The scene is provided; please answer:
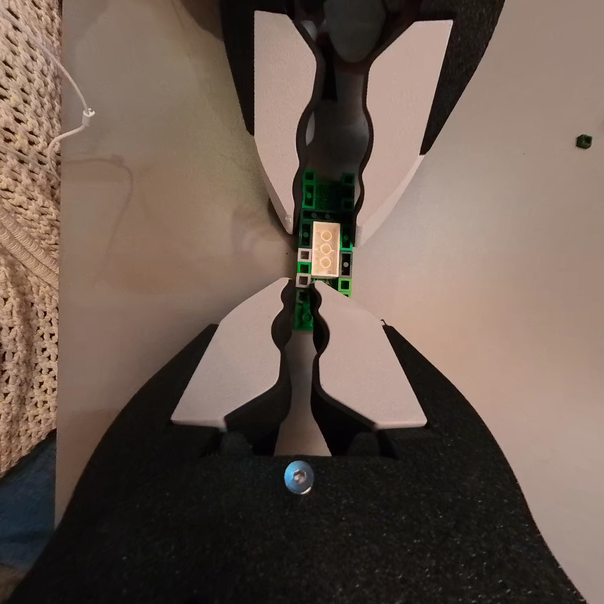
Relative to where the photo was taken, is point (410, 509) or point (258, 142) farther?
point (258, 142)

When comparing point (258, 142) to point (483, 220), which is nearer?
point (258, 142)

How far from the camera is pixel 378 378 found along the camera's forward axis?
0.243ft

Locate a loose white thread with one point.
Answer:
(90, 113)

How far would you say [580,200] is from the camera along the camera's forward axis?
18.2 cm

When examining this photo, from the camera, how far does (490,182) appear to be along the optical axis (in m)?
0.178

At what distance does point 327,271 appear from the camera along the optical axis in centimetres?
15.0

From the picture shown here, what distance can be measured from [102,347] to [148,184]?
10.5cm

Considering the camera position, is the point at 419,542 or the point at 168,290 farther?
the point at 168,290

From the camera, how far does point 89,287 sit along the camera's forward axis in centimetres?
15.4

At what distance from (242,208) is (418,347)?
0.482 ft

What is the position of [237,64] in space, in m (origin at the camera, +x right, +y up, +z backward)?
(-0.027, 0.100, -0.107)

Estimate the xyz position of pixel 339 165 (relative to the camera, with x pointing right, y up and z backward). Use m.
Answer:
(0.026, 0.092, -0.171)

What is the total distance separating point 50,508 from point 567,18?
0.617 m

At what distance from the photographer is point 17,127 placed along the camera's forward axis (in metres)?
0.141

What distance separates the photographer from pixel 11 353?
166 mm

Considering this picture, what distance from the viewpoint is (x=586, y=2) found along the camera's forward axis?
0.193 meters

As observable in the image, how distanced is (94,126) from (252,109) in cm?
12.1
